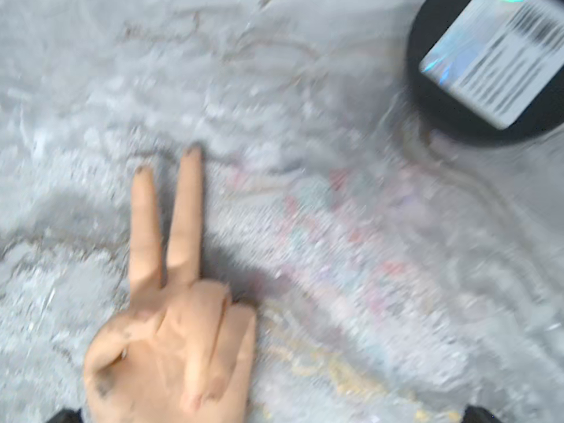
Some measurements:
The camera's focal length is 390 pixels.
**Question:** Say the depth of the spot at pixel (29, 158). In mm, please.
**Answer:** ~276 millimeters

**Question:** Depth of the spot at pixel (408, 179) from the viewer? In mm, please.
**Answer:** ~211 millimeters

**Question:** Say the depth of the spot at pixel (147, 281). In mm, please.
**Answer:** ~216 millimeters

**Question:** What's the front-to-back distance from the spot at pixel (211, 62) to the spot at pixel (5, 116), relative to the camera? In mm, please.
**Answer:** ~39 millimeters

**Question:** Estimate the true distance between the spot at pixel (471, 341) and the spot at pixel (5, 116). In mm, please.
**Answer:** ~338 millimeters

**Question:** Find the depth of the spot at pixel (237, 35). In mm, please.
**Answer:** ~244 millimeters

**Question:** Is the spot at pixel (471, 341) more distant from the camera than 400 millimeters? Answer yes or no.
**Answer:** no

